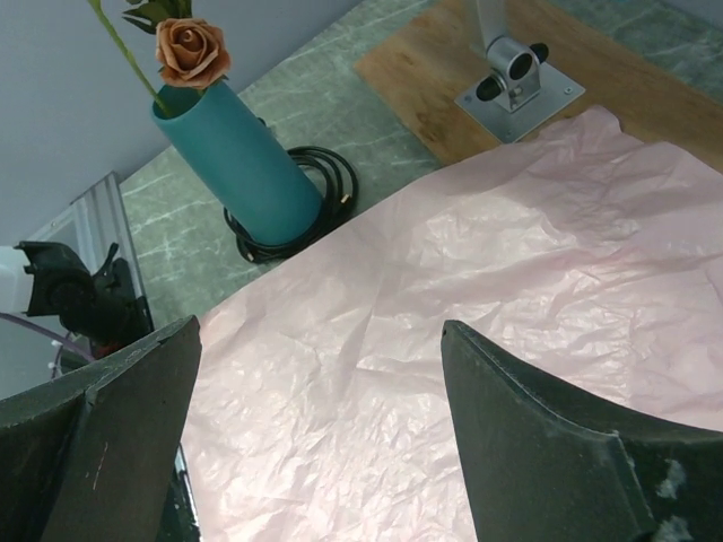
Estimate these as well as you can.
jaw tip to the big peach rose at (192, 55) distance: 10.1 inches.
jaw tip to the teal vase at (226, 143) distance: 14.0 inches.
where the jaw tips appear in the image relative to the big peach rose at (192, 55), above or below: Below.
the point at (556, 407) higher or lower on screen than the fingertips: Lower.
